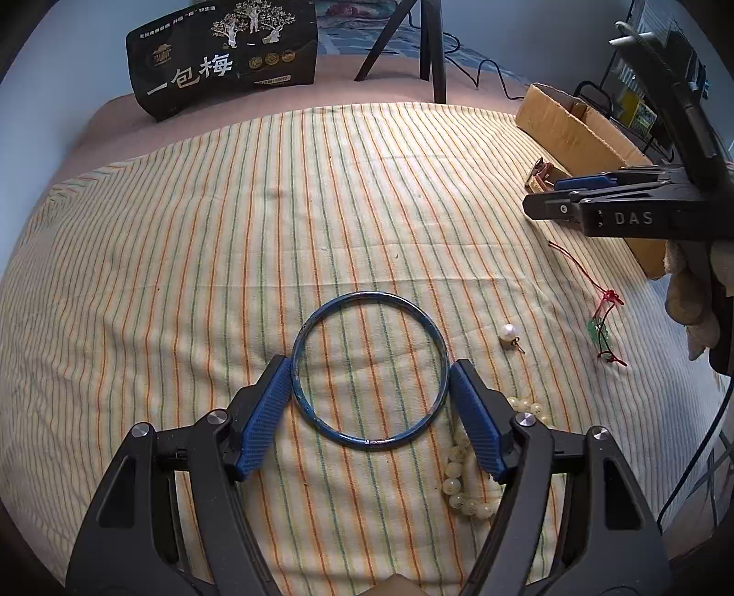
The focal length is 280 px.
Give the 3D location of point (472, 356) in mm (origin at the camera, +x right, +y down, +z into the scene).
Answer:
(51, 32, 127)

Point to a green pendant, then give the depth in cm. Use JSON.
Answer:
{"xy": [599, 328], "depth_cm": 14.1}

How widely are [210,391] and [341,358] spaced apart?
0.063 meters

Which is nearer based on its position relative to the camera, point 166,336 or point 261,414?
point 261,414

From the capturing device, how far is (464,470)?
0.101m

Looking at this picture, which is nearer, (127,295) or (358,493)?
(358,493)

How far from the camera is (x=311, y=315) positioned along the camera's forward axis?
13.1 centimetres

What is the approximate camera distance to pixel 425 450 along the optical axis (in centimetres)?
10.5

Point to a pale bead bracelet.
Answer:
(464, 477)

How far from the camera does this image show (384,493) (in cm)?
9.5

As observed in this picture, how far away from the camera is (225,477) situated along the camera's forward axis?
0.051 meters

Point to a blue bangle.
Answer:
(369, 369)

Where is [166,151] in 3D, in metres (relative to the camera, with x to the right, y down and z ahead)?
(-0.187, -0.128, 0.190)

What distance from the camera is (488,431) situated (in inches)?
2.83

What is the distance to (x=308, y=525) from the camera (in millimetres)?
85

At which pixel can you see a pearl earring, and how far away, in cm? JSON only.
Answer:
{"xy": [510, 333], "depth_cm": 13.1}

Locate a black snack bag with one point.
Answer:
[225, 55]

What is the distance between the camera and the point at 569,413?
0.373 feet

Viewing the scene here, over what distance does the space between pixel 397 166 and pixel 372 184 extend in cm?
3.0

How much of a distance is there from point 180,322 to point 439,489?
0.145 meters

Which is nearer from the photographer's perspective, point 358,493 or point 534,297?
point 358,493

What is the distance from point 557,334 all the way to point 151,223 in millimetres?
268
